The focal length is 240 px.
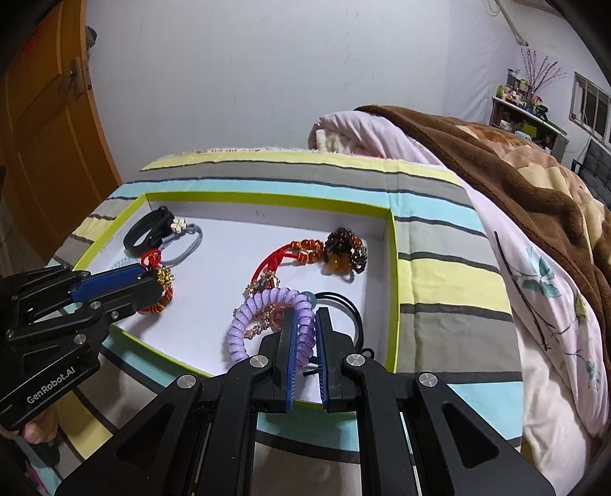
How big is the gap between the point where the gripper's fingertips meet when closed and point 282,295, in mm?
20

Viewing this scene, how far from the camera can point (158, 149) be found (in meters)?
1.017

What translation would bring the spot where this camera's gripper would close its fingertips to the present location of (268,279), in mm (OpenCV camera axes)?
(-25, -21, 29)

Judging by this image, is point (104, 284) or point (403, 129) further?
point (403, 129)

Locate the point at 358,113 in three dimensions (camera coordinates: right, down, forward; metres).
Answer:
(0.144, -0.379, 0.529)

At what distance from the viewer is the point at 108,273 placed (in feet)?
0.377

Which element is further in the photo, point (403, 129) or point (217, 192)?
point (403, 129)

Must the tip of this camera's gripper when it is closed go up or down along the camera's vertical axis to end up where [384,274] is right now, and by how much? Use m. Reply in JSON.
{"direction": "up", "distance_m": 0.023}

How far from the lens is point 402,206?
0.233 meters

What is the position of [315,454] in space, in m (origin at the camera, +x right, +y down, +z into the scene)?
(0.006, 0.107, 0.093)

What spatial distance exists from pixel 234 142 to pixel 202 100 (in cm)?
30.7

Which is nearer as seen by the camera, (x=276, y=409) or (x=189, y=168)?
(x=276, y=409)

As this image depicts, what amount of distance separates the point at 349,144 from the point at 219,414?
0.586m

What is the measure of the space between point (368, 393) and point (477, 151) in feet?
1.883

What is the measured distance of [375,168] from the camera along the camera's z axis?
29.7 centimetres

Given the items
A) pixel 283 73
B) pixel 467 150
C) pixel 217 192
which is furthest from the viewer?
pixel 283 73

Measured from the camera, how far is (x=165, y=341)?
14.0 cm

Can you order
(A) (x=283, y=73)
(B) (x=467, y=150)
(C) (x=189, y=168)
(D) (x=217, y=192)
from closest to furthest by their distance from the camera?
(D) (x=217, y=192)
(C) (x=189, y=168)
(B) (x=467, y=150)
(A) (x=283, y=73)

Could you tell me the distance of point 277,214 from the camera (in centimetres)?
21.2

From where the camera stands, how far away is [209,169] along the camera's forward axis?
1.068 feet

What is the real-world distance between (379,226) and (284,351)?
0.468 ft

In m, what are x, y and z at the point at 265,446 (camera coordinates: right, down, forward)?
(-0.021, 0.105, 0.097)

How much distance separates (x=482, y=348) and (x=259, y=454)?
6.23 inches

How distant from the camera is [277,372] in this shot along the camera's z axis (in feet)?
0.238

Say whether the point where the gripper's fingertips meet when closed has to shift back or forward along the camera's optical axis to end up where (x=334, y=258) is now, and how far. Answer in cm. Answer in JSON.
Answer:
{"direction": "forward", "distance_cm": 4.6}

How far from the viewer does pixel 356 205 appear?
187 millimetres

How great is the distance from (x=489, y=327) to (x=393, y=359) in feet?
0.326
